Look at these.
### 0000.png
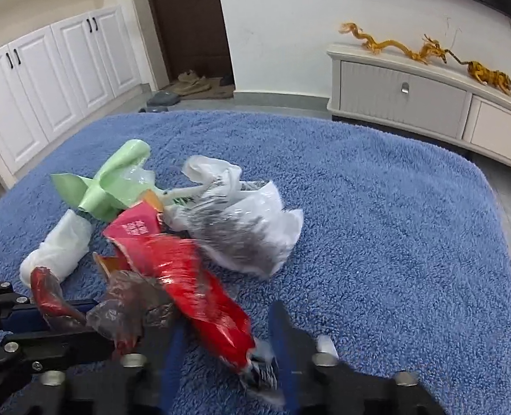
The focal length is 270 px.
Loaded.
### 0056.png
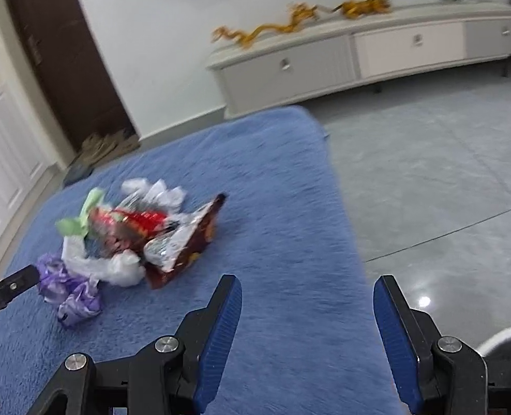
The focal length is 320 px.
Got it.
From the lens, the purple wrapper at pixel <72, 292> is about 287 millimetres away.
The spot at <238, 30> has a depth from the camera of 1422 millimetres.
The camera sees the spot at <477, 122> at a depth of 1046 millimetres.
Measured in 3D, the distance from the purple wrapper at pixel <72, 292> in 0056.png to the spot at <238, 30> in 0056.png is 1491 millimetres.
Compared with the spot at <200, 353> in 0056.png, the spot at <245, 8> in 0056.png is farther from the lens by 1276 millimetres.
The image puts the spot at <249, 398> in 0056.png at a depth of 189 millimetres.
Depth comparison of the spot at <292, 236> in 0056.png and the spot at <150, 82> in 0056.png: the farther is the spot at <150, 82> in 0056.png.
